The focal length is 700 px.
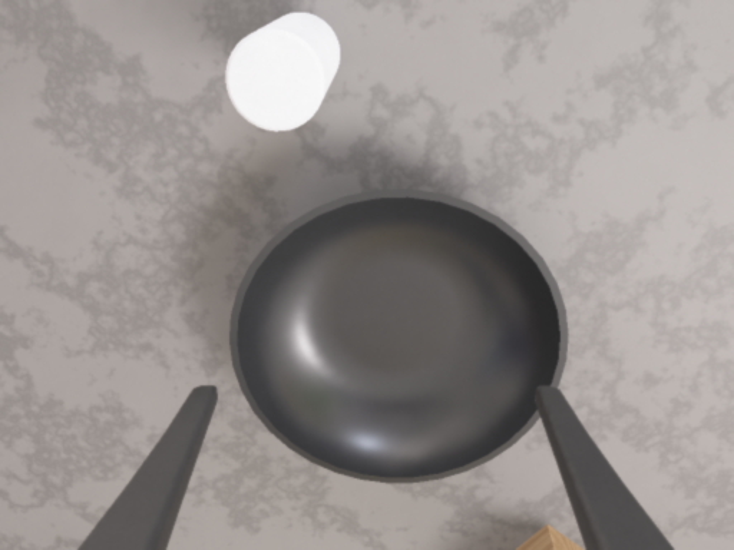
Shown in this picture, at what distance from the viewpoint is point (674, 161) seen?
267 millimetres

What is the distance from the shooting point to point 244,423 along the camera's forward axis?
324mm

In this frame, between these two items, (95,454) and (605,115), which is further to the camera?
(95,454)

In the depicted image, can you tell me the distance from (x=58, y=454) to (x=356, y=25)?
243mm

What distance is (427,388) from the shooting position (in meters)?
0.307

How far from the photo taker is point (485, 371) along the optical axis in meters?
0.298

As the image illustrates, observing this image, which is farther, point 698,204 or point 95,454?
point 95,454

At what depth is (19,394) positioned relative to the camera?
1.056 feet

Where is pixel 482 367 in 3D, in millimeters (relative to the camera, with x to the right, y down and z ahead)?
(49, 39, 299)

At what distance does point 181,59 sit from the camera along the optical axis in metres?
0.257

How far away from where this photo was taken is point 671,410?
0.313m

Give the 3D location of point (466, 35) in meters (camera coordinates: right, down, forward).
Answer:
(0.036, -0.086, 0.250)

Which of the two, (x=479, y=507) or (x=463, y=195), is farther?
(x=479, y=507)

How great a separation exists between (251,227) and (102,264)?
0.217 feet

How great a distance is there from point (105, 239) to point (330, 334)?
10.1 cm

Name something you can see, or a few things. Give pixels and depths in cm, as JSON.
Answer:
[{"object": "cylinder", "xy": [283, 70], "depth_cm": 19.5}, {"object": "bowl", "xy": [397, 335], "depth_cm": 29.8}]

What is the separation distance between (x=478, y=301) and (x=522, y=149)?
64 millimetres

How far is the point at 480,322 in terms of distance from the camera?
0.294 m
